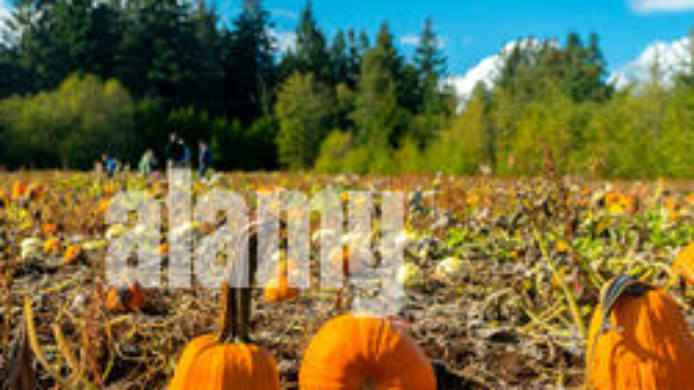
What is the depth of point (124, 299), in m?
3.07
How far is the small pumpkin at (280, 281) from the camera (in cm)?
332.2
